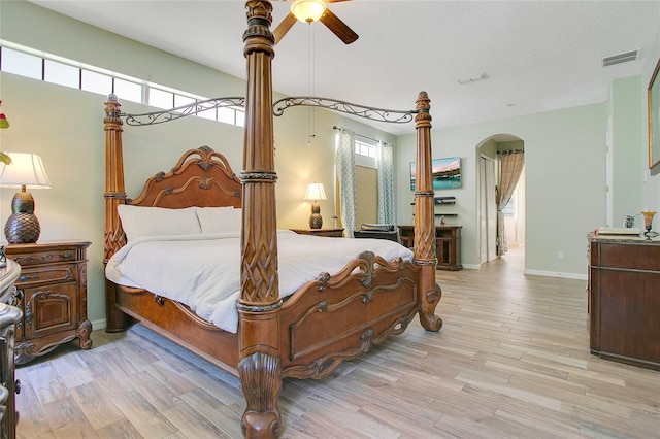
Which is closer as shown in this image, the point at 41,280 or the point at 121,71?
the point at 41,280

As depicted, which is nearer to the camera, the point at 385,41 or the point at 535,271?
the point at 385,41

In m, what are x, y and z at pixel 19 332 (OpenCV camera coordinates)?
(-2.12, 0.77, 2.26)

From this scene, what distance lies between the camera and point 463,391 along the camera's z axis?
6.36 ft

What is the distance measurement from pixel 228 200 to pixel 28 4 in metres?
2.35

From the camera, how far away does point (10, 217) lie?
7.95 feet

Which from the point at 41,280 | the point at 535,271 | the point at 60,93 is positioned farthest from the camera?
the point at 535,271

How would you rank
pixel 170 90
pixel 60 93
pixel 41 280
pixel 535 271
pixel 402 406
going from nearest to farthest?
pixel 402 406 → pixel 41 280 → pixel 60 93 → pixel 170 90 → pixel 535 271

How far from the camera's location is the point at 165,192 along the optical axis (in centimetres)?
342

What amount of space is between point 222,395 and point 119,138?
2.45m

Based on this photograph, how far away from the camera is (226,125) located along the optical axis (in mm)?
4141

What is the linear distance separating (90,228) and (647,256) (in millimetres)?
4413

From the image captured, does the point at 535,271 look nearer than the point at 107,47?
No

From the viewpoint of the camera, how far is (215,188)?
3828 millimetres

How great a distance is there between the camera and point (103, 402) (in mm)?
1839

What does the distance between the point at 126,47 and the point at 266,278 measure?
313cm

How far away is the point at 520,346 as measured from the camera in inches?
102

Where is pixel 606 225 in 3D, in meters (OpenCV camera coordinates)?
(4.00, 0.08, 4.77)

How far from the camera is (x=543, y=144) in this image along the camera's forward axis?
5527mm

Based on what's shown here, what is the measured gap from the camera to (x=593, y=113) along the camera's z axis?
5.09 m

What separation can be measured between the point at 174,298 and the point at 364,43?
2955mm

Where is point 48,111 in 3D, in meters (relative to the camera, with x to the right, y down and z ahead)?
(-2.39, -0.91, 2.80)

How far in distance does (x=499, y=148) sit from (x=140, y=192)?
7.77 m
